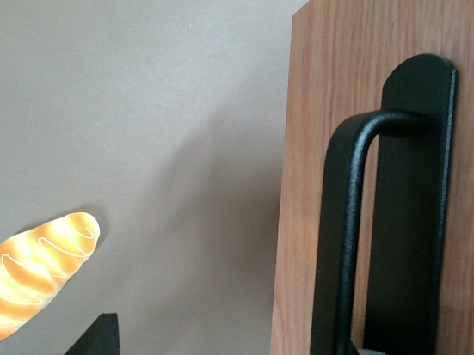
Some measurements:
The straight-line distance between the gripper tips and the orange toy croissant is 7.8 in.
To touch the thin black U-shaped handle at pixel column 413, row 123, the robot must shift its gripper 2.7 in to the right, 3.3 in up and 1.7 in back.
